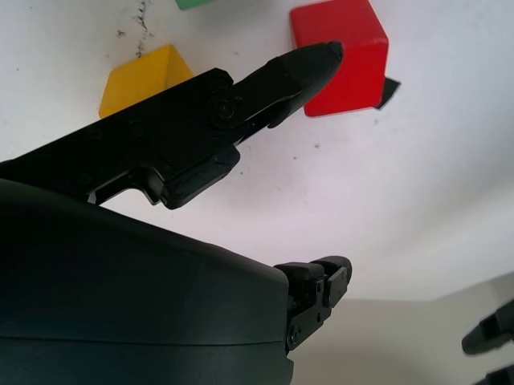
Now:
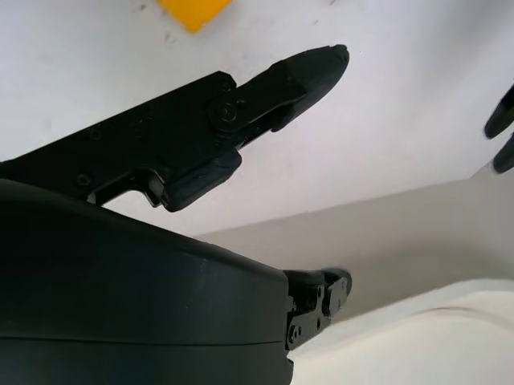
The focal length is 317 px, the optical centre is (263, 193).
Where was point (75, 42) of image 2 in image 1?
[35, 119]
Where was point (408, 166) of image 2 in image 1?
[375, 277]
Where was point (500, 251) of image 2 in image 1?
[451, 373]
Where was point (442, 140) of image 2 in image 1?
[413, 264]
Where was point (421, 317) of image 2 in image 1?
out of view
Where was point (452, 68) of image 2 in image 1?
[434, 214]
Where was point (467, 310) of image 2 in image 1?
out of view
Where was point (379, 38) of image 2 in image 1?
[365, 179]
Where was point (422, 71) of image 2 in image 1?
[404, 210]
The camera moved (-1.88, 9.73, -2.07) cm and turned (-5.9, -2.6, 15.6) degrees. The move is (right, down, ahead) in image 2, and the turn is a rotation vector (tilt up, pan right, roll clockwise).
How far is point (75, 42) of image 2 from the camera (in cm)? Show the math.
Same point in image 1: (35, 119)
Lens distortion: small
Without the rotation = (35, 119) rotated by (5.9, 2.6, -15.6) degrees = (36, 149)
Shift in y = 149 − 42 = 107 px
Pixels from centre = 149 − 193 = -44 px
Depth = (focal length × move down − pixels from centre × move ahead) / shift = (317 × 9.73 − (-44) × (-2.07)) / 107 = (3084.41 − 91.08) / 107 = 2993.33 / 107 = 28.0 cm
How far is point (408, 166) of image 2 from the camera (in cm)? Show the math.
Same point in image 1: (375, 277)
Lens distortion: small
Without the rotation = (375, 277) rotated by (5.9, 2.6, -15.6) degrees = (404, 210)
Shift in y = 210 − 166 = 44 px
Pixels from centre = 210 − 193 = 17 px
Depth = (focal length × move down − pixels from centre × move ahead) / shift = (317 × 9.73 − 17 × (-2.07)) / 44 = (3084.41 − (-35.19)) / 44 = 3119.6 / 44 = 70.9 cm
